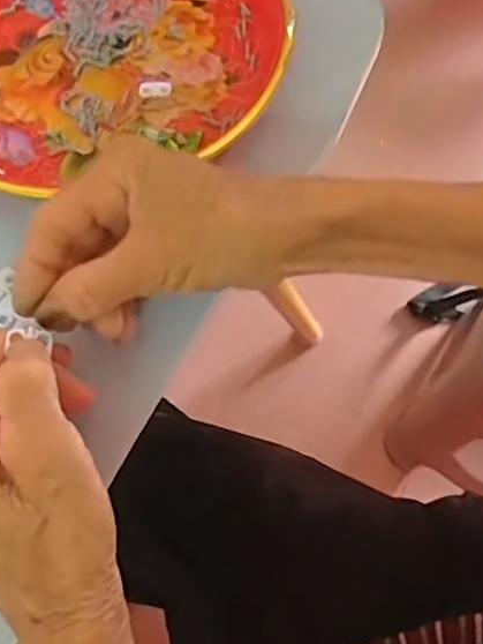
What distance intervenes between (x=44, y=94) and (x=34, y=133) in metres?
0.027

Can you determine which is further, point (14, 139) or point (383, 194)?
point (14, 139)

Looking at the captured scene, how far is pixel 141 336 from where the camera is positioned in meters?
0.330

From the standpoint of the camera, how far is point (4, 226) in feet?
1.145

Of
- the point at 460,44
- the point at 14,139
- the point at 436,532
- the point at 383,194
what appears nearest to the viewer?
the point at 383,194

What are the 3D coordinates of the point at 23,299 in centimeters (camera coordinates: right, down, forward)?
(-9.1, -0.9, 28.0)

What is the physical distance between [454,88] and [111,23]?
1122mm

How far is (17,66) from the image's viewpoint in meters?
0.384

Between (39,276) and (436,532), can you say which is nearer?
(39,276)

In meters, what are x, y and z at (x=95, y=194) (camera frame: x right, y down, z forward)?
(-0.060, -0.052, 0.272)

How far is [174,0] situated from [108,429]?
26.1 cm

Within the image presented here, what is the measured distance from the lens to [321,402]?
1016 mm

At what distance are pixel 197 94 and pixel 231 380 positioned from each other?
2.184 feet

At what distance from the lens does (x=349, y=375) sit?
3.303 ft

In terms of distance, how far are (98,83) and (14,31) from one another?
0.239 ft

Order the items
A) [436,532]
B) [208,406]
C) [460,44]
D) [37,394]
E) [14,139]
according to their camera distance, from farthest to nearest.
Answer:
[460,44] → [208,406] → [436,532] → [14,139] → [37,394]

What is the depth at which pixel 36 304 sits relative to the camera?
0.922 feet

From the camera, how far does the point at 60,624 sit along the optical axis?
0.763ft

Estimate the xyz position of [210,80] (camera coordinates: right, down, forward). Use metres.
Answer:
(-0.018, -0.138, 0.378)

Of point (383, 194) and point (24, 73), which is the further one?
point (24, 73)

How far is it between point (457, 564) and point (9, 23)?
43.9cm

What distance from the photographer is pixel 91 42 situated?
1.272ft

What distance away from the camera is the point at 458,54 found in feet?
4.417
